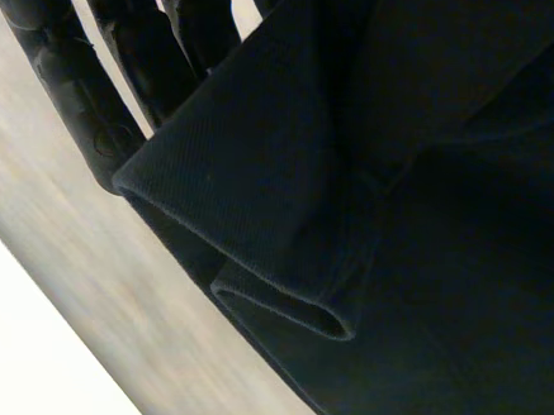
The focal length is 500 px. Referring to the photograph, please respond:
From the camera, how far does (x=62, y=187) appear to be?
2.230 feet

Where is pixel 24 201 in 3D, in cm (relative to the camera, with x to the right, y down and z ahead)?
(-35.3, -0.8, 68.0)

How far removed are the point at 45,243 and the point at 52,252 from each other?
16 millimetres

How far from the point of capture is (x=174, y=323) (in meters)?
0.69

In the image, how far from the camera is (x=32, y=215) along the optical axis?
68.1 cm

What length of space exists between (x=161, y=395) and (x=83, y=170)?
331mm

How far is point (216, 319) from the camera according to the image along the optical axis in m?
0.69

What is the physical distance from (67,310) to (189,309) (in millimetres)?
170

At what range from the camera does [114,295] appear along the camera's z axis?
27.00 inches

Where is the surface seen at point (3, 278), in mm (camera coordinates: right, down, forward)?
(-368, 96, 656)

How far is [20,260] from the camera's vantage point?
0.68m

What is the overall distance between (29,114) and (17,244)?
0.603 feet

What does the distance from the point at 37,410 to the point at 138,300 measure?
0.18 metres

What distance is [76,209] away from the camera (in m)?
0.68

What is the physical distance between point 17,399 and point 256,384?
0.30 meters

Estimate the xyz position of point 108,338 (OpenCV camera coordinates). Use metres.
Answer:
(-0.234, 0.182, 0.688)

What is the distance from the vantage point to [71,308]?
68.6cm

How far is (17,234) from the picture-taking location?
682 mm
